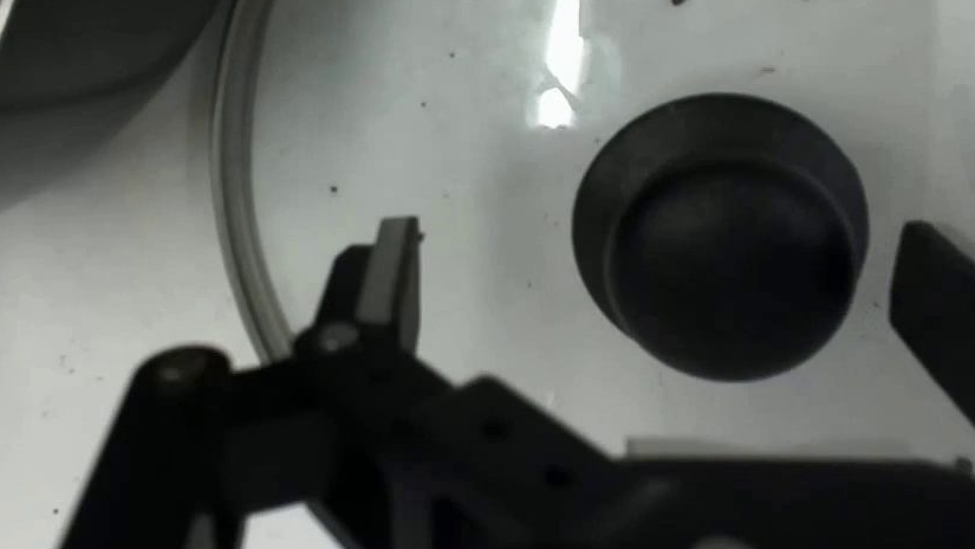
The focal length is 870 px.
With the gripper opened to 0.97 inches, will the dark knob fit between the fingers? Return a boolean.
False
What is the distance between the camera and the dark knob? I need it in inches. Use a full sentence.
Measured from the camera, the dark knob is 6.6 inches away.
